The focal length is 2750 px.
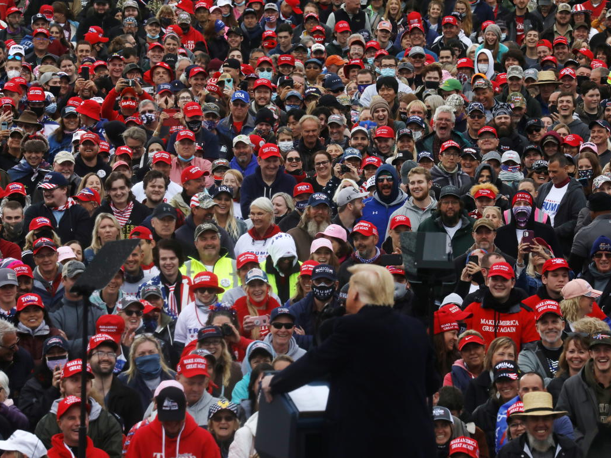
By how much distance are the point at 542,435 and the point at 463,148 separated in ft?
40.2

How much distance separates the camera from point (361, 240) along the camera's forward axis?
2634cm

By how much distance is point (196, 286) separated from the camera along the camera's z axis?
80.8 feet

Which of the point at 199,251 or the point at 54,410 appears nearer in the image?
the point at 54,410

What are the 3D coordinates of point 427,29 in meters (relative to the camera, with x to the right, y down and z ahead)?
(1.90, -3.10, 42.71)

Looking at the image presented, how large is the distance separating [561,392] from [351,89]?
52.5ft

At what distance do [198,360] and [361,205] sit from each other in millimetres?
7618

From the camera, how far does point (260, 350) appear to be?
2208 centimetres

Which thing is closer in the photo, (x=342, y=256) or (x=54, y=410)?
(x=54, y=410)

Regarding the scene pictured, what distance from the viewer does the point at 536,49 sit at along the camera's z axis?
40.4m

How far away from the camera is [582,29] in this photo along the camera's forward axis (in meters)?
42.0

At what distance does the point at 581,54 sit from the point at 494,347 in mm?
17753

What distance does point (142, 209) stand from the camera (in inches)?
1137

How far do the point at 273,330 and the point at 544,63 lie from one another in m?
16.1

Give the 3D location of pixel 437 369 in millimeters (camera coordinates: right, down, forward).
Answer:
(1088, 1161, 22665)

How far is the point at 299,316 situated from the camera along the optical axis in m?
24.4

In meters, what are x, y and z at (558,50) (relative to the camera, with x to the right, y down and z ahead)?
(3.71, -2.61, 40.26)

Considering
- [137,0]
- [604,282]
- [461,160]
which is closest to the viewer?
[604,282]

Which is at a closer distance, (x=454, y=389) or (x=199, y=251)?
(x=454, y=389)

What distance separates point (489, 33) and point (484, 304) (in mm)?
16087

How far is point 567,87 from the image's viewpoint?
120 ft

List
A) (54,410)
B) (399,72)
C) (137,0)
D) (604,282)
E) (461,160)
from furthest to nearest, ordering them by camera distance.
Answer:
(137,0), (399,72), (461,160), (604,282), (54,410)

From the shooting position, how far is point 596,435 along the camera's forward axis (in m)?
20.6
